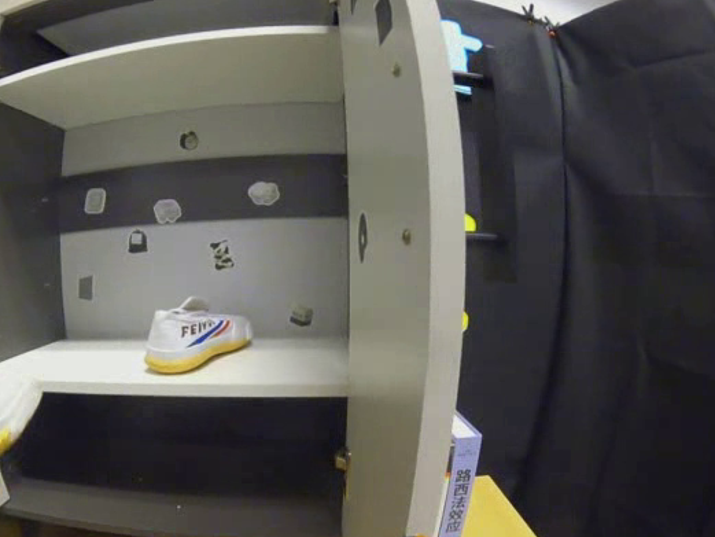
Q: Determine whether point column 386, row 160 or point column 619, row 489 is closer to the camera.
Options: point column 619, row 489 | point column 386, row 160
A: point column 386, row 160
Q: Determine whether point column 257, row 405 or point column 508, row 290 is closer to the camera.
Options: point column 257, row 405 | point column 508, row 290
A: point column 257, row 405
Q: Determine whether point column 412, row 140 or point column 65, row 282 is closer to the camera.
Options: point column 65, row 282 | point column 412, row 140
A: point column 412, row 140
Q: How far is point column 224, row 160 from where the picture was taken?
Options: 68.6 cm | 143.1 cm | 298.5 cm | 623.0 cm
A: 68.6 cm
